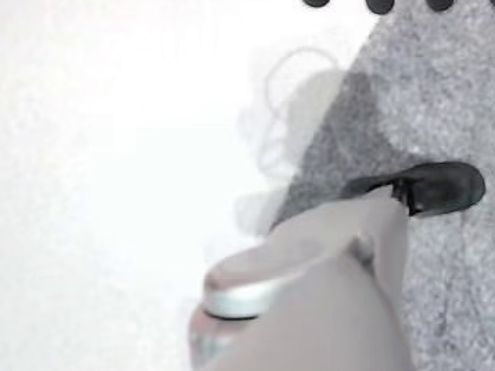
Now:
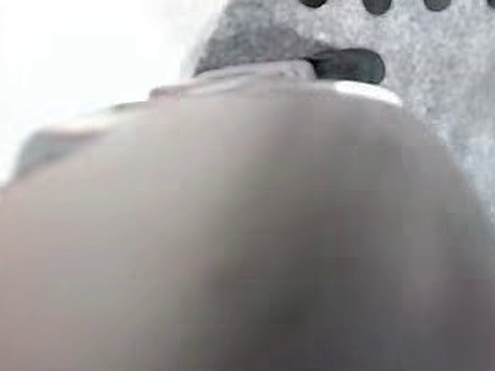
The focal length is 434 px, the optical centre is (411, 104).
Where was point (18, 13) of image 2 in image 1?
[128, 132]
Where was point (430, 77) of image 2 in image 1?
out of view
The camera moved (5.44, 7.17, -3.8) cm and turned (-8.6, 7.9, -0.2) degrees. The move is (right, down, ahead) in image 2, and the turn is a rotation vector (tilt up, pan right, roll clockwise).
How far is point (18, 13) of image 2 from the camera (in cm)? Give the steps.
In image 1: (128, 132)
Lens distortion: small
Corrected for the turn = (128, 132) rotated by (8.6, -7.9, 0.2) degrees = (33, 65)
Shift in y = 65 - 13 = 52 px
Pixels from centre = 65 - 104 = -39 px
Depth = (focal length * move down - pixels from centre * move ahead) / shift = (434 * 7.17 - (-39) * (-3.8)) / 52 = (3111.78 - 148.2) / 52 = 2963.58 / 52 = 57.0 cm
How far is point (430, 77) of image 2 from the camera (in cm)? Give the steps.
In image 1: out of view, so can't triangulate
Depth by eye ≈ 65.9 cm
